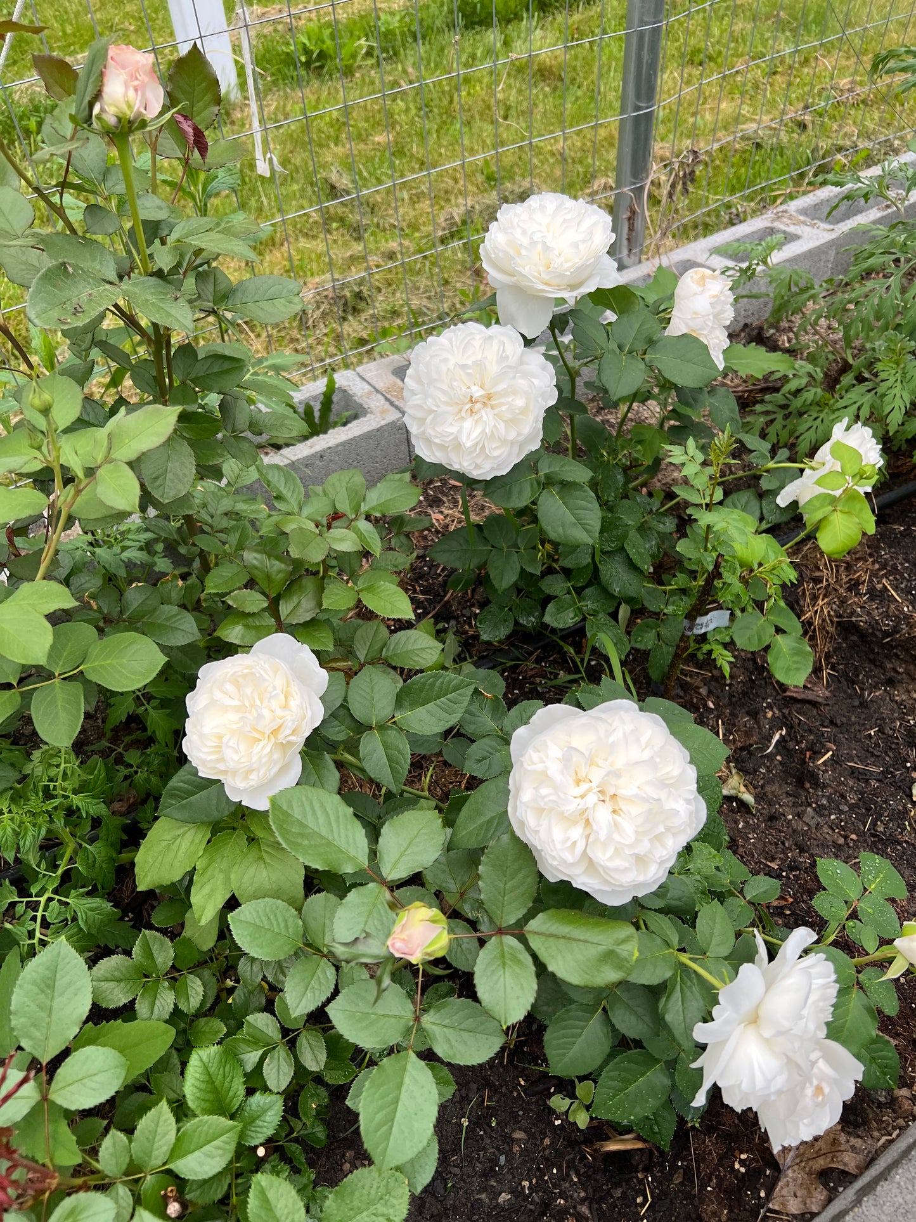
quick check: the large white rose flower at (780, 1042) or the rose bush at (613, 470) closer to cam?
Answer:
The large white rose flower
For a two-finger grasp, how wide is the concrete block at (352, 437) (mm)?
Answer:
166mm
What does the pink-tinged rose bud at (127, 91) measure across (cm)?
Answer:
4.0cm
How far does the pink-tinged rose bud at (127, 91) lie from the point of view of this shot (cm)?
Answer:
83.6cm
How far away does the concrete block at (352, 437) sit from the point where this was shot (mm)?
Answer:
1514mm
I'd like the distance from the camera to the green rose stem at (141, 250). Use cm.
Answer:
93.1cm
